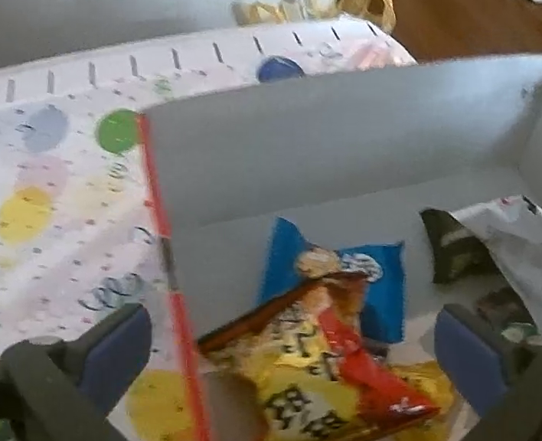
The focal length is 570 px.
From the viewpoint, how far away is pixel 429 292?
345 mm

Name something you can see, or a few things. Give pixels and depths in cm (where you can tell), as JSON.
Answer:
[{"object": "blue packet", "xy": [347, 272]}, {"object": "white packet", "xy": [531, 249], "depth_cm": 29.7}, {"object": "dark packet", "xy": [451, 249], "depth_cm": 34.5}, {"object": "open cardboard box", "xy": [355, 149], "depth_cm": 35.6}, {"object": "orange-red snack packet", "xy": [324, 379], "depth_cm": 24.3}]

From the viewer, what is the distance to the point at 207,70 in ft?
1.54

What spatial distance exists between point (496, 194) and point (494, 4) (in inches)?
75.06

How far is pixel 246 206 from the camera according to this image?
0.37 meters

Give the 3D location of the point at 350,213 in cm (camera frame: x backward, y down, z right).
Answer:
(-38.0, -0.4, 5.3)

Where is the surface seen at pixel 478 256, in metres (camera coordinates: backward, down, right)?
(-0.337, 0.023, 0.128)

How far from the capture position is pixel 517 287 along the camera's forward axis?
0.31 meters

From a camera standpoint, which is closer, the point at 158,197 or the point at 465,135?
the point at 158,197

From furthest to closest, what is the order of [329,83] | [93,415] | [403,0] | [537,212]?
[403,0] → [329,83] → [537,212] → [93,415]

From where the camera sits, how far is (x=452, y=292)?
34.4 centimetres

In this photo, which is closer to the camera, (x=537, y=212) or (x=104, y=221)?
(x=537, y=212)

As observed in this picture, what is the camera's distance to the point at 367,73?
1.037 feet

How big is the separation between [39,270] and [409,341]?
23.5 centimetres

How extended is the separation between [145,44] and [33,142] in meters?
0.15

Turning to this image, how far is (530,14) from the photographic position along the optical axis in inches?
76.60

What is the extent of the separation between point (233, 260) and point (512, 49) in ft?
5.84

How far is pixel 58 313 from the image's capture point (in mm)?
332
